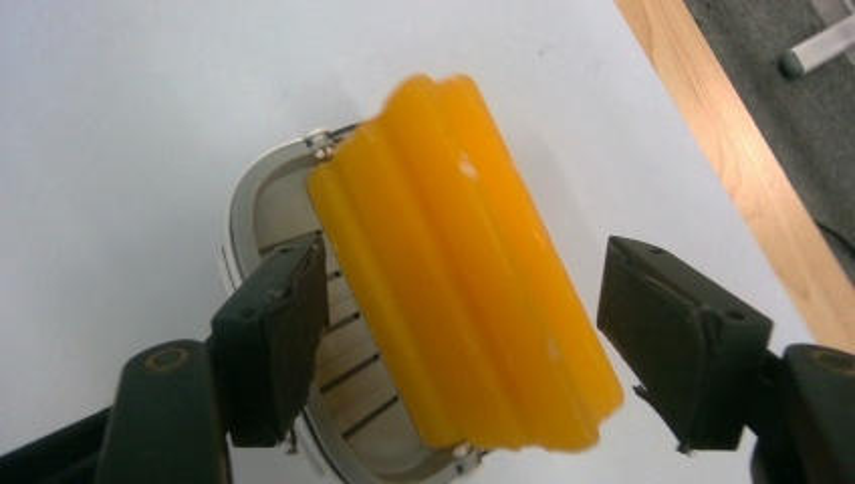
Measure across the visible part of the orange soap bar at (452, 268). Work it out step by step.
Actual size ≈ 10.2 cm
Edge pixels: (380, 115), (535, 444)
Size in pixels = sqrt((535 - 380)^2 + (444 - 115)^2) = 364 px
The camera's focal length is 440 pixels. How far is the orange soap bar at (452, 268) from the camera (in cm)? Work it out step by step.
Depth = focal length * actual size / size in pixels = 440 * 10.2 / 364 = 12.3 cm
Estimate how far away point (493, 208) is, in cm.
11.7
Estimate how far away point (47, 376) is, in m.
0.170
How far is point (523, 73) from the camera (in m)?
0.219
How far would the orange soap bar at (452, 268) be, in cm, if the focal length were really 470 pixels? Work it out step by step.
Depth = focal length * actual size / size in pixels = 470 * 10.2 / 364 = 13.2 cm
